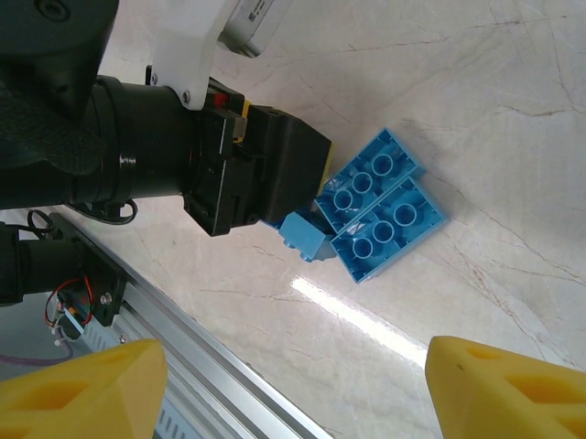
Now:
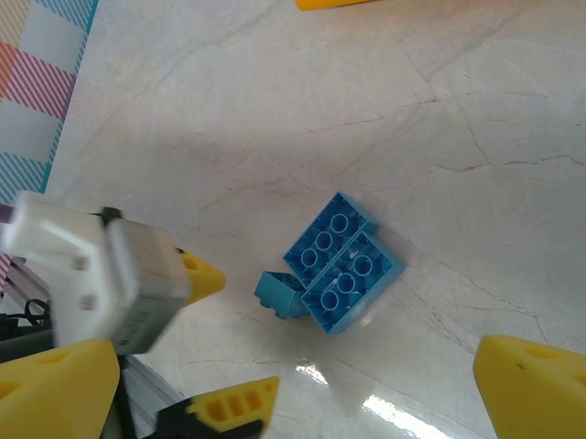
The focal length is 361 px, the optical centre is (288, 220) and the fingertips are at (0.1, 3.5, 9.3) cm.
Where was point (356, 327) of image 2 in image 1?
[386, 276]
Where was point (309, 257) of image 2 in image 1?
[343, 199]
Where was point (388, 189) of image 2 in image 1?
[441, 129]
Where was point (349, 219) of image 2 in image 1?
[394, 160]
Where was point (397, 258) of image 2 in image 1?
[443, 209]
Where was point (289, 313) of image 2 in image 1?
[316, 256]
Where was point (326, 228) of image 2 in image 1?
[366, 168]
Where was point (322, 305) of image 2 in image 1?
[353, 251]
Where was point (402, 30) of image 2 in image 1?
out of view
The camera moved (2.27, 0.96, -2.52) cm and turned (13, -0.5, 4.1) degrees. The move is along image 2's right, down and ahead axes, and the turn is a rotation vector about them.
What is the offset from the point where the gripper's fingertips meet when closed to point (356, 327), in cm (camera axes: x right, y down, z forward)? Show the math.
Same point in image 1: (386, 276)
Lens distortion: small
With the camera's turn undone = (386, 276) rotated by (-13, 0.5, -4.1) degrees = (403, 357)
Disparity in x = 403 - 356 = 47 px
Pixels from centre = 403 - 288 = 115 px
Depth = (focal length · move right - pixels from centre · move ahead) / disparity = (361 · 2.27 - 115 · (-2.52)) / 47 = (819.47 - (-289.8)) / 47 = 1109.27 / 47 = 23.6 cm
Right of the camera = (x - centre x) · depth / focal length = (356 - 288) · 23.6 / 361 = 4.4 cm
Down from the camera = (y - centre y) · depth / focal length = (327 - 220) · 23.6 / 361 = 7.0 cm
Offset = (right, down, depth) - fingertips = (4.4, 7.0, 23.6) - (0.1, 3.5, 9.3) = (4.3, 3.5, 14.3) cm
If I closed now, would that point be between the fingertips? no
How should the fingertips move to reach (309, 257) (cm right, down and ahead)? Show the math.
Same point in image 1: (343, 199)
Lens distortion: small
With the camera's turn undone = (343, 199) rotated by (-13, 0.5, -4.1) degrees = (348, 277)
Disparity in x = 348 - 309 = 39 px
Pixels from centre = 348 - 288 = 60 px
Depth = (focal length · move right - pixels from centre · move ahead) / disparity = (361 · 2.27 - 60 · (-2.52)) / 39 = (819.47 - (-151.2)) / 39 = 970.67 / 39 = 24.9 cm
Right of the camera = (x - centre x) · depth / focal length = (309 - 288) · 24.9 / 361 = 1.4 cm
Down from the camera = (y - centre y) · depth / focal length = (257 - 220) · 24.9 / 361 = 2.6 cm
Offset = (right, down, depth) - fingertips = (1.4, 2.6, 24.9) - (0.1, 3.5, 9.3) = (1.3, -0.9, 15.6) cm
If I closed now, would that point be between the fingertips? no
